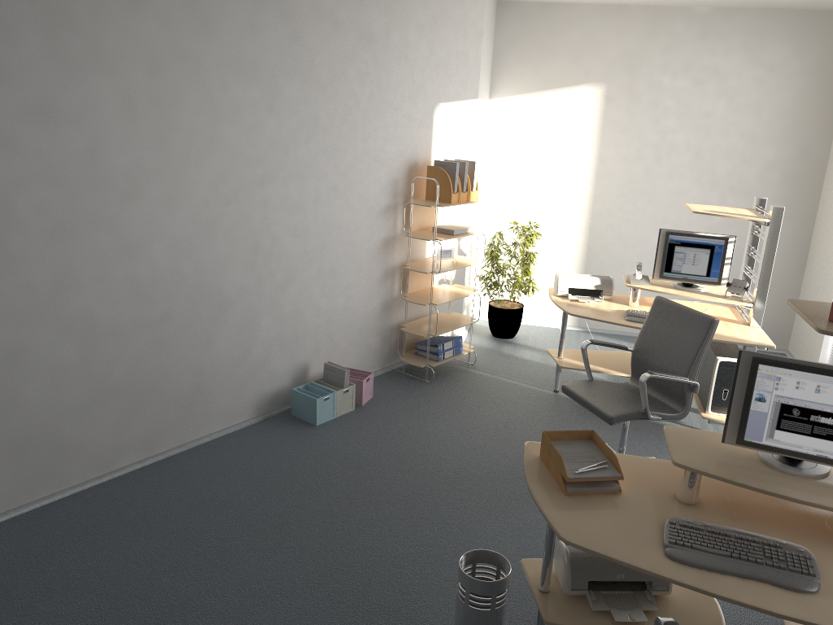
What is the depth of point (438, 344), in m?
5.821
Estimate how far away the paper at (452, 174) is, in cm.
547.5
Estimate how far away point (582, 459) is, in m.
2.848
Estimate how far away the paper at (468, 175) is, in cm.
565.8
